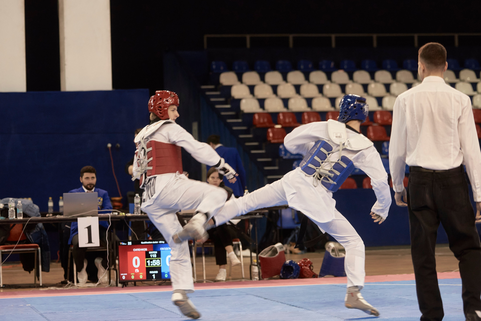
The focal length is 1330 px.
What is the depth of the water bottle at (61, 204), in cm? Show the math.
Edges: (61, 196), (60, 213)
Real size ≈ 23.1 cm
Size in the image = √((61 - 60)² + (213 - 196)²) = 17 px
Depth = focal length · real size / size in the image = 1330 · 23.1 / 17 = 1807.2 cm
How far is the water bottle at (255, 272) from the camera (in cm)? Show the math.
Edges: (254, 262), (255, 280)
Real size ≈ 19.5 cm
Size in the image = √((255 - 254)² + (280 - 262)²) = 18 px
Depth = focal length · real size / size in the image = 1330 · 19.5 / 18 = 1440.8 cm
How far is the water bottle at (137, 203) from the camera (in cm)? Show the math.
Edges: (137, 193), (137, 214)
Real size ≈ 22.6 cm
Size in the image = 214 - 193 = 21 px
Depth = focal length · real size / size in the image = 1330 · 22.6 / 21 = 1431.3 cm
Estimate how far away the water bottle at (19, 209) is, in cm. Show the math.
Edges: (19, 200), (20, 219)
Real size ≈ 18.9 cm
Size in the image = √((20 - 19)² + (219 - 200)²) = 19 px
Depth = focal length · real size / size in the image = 1330 · 18.9 / 19 = 1323.0 cm
